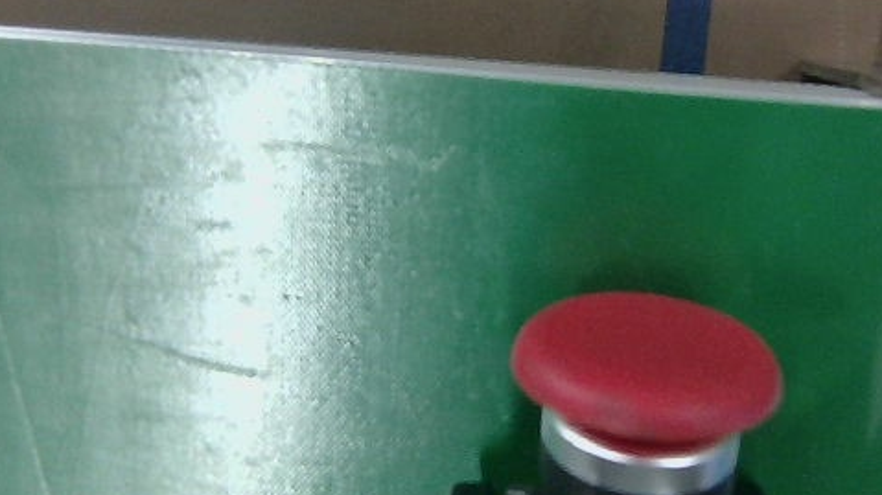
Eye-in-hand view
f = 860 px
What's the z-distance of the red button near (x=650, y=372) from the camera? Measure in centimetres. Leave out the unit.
12.4
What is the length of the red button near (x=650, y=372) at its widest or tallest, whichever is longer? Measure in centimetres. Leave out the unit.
3.9
